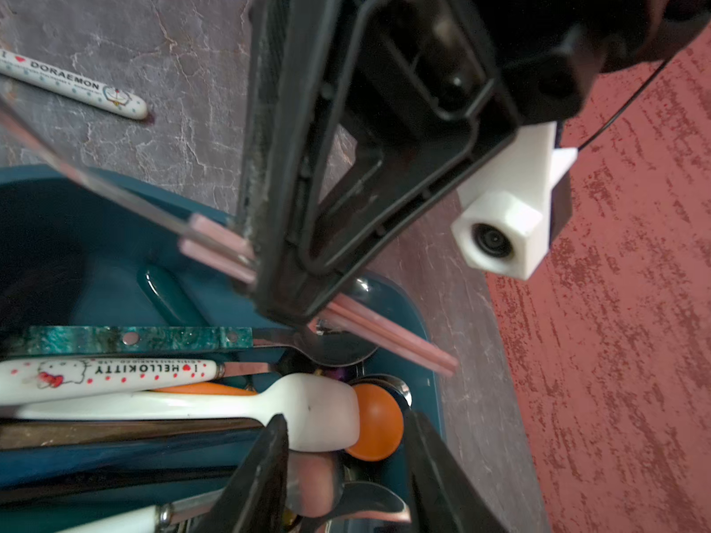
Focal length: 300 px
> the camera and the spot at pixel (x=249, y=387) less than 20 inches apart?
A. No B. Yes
B.
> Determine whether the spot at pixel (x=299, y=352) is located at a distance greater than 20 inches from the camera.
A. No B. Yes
A.
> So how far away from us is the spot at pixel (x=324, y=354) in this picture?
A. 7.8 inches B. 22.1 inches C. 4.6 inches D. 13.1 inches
A.
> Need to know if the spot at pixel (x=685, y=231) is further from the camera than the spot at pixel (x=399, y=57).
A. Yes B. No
A.
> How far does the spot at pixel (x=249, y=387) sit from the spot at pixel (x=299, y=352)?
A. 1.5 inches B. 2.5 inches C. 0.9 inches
A.
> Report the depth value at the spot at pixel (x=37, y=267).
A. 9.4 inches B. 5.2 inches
B.
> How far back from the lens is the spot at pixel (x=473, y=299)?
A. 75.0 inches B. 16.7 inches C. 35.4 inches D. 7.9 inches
B.
